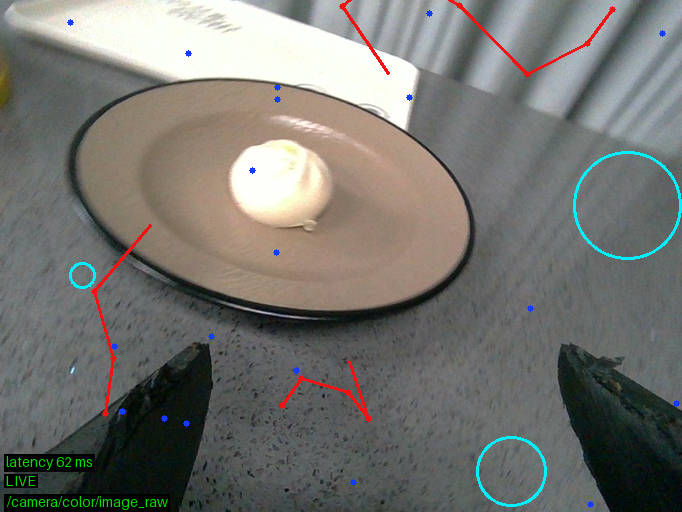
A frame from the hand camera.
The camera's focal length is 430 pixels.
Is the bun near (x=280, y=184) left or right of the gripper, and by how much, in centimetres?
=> left by 4.0
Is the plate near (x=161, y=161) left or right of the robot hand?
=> left
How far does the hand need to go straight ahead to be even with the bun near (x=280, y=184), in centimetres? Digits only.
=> 13.8
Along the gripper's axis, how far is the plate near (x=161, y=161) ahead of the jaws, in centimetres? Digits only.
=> 16.1
